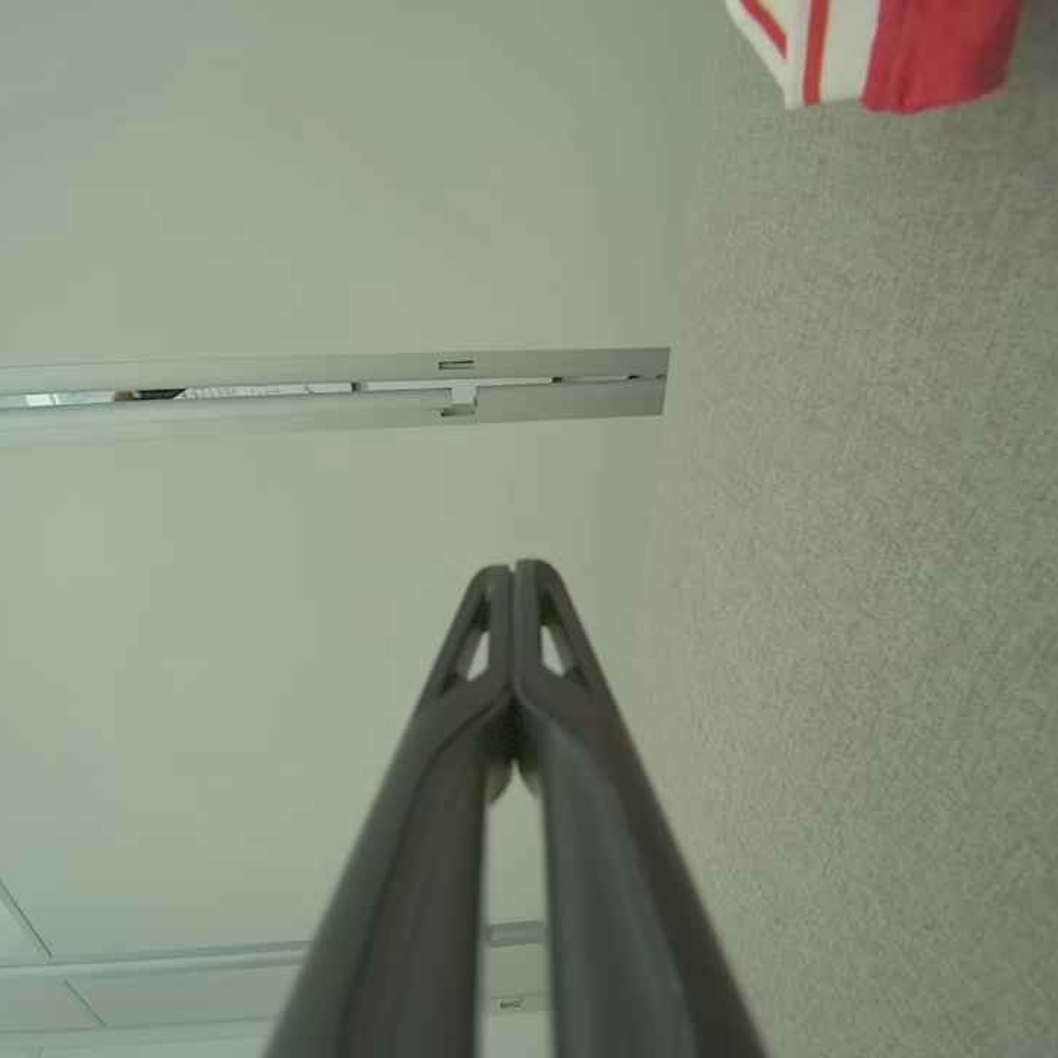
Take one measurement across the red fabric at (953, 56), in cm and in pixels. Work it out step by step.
Real span ≈ 2.2 cm
Endpoints: (872, 56), (1008, 56)
Apparent span = 1008 - 872 = 136 px
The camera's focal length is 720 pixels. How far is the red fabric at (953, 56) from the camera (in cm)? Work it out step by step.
Depth = focal length × real span / apparent span = 720 × 2.2 / 136 = 11.6 cm
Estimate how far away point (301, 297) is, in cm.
68.5
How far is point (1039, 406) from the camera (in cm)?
14.9
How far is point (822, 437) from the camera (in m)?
0.233
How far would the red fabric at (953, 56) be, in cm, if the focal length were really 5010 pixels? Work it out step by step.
Depth = focal length × real span / apparent span = 5010 × 2.2 / 136 = 81.0 cm
